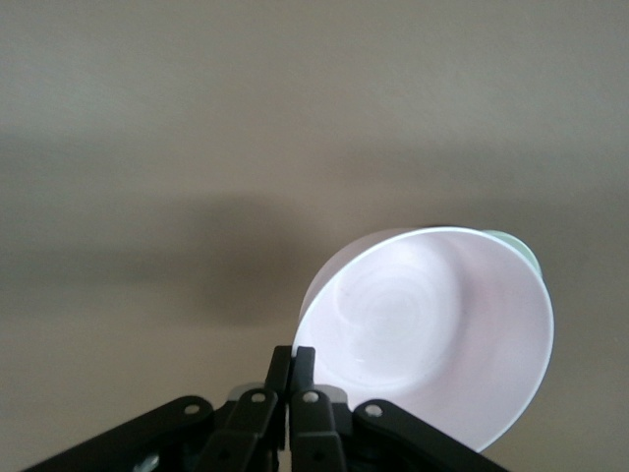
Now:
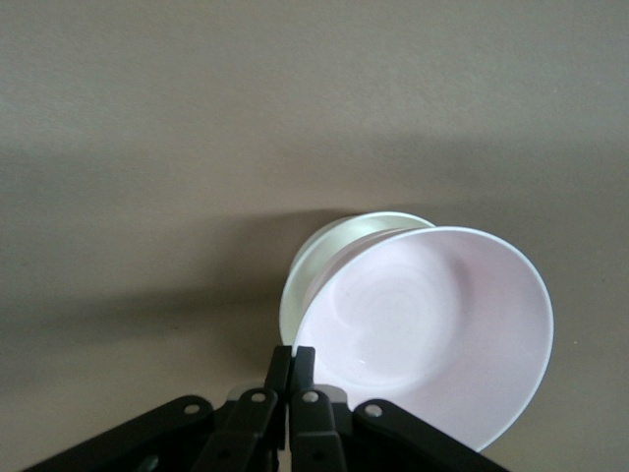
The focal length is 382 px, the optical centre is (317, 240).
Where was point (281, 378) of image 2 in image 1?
on the gripper
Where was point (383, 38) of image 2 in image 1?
[491, 111]
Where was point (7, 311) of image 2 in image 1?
[228, 280]
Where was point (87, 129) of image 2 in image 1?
[295, 166]
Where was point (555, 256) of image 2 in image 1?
[604, 270]
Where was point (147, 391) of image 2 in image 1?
hidden
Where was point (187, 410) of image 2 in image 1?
on the gripper
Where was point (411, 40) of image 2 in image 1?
[510, 113]
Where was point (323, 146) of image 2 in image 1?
[442, 182]
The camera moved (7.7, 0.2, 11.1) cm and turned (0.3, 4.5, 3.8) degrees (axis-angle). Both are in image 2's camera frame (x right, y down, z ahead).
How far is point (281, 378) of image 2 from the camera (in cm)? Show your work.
Same point in image 1: it moves with the camera, so can't triangulate
Estimated depth ≈ 13.4 cm
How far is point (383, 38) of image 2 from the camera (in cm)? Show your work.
Same point in image 1: (491, 111)
Lens distortion: small
With the camera's turn undone = (491, 111) rotated by (-0.3, -4.5, -3.8) degrees = (447, 107)
Parallax in y = 107 − 38 = 69 px
Pixels from centre = 107 − 240 = -133 px
Depth = (focal length × move down − pixels from centre × move ahead) / parallax = (382 × 0.2 − (-133) × 11.1) / 69 = (76.4 − (-1476.3)) / 69 = 1552.7 / 69 = 22.5 cm
